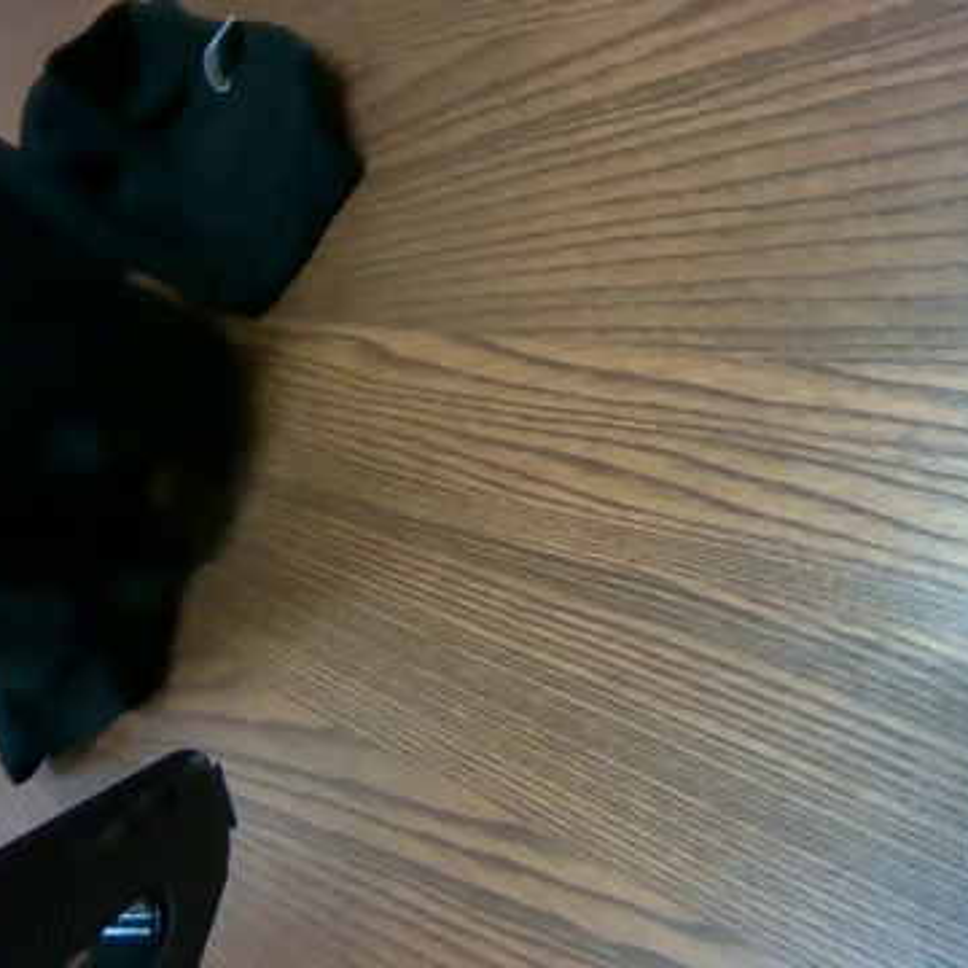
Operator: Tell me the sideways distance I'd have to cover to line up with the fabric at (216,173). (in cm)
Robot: 19.5 to the left
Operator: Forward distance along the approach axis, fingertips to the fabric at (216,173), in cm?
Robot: 37.9
